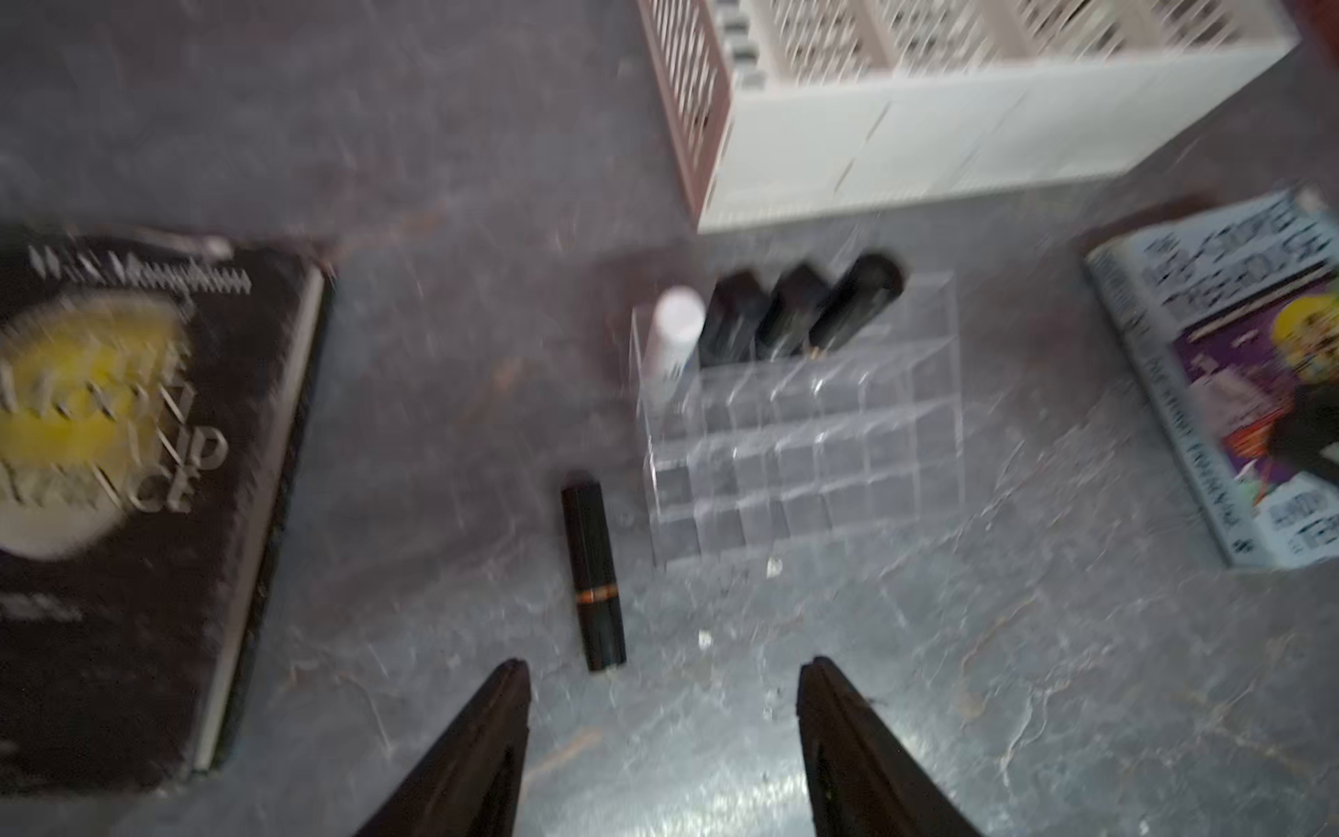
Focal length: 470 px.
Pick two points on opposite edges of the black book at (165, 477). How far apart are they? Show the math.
Physical size ~ 22.1 cm
Edge pixels: (165, 234), (165, 782)
Apparent size = 782 - 234 = 548 px
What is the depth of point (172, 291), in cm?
21.9
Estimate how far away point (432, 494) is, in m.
0.230
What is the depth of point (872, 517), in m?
0.254
